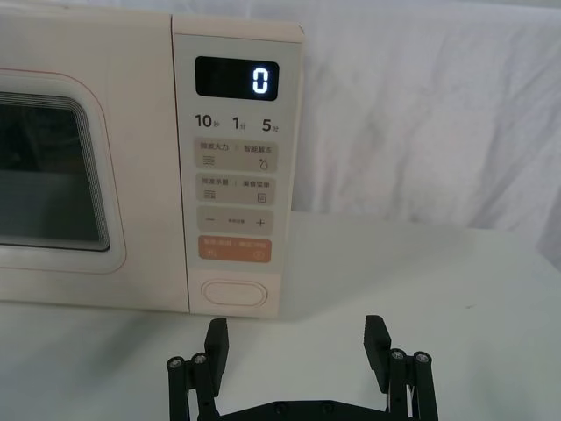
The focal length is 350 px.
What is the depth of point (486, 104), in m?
0.54
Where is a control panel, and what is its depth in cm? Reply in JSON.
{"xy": [235, 176], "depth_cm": 27.9}
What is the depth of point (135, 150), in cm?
27.0
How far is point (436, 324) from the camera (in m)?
0.38
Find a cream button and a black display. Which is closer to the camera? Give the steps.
Cream button: at (233, 293), depth ≈ 33.9 cm
Black display: at (236, 79), depth ≈ 24.3 cm
Compare the depths: 24.3 < 33.9
Closer: black display
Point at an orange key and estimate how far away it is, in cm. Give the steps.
Position in the image: (233, 251)
Edge pixels: (198, 246), (270, 251)
Span in pixels = √((270 − 198)² + (251 − 246)²) = 72 px
Actual span ≈ 6.5 cm
Depth = focal length × actual span / span in pixels = 350 × 6.5 / 72 = 31.6 cm
